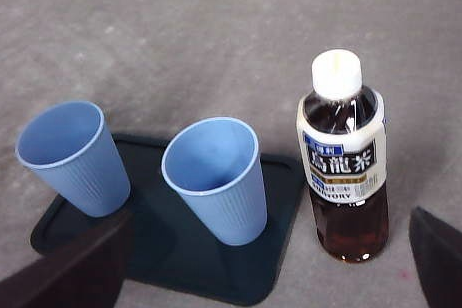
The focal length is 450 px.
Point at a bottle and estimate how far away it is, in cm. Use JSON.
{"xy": [339, 117], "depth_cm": 28.4}
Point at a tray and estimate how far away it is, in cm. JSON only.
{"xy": [177, 256], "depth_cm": 42.9}
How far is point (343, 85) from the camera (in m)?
0.27
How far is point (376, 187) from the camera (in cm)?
33.0
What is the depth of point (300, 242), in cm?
42.3
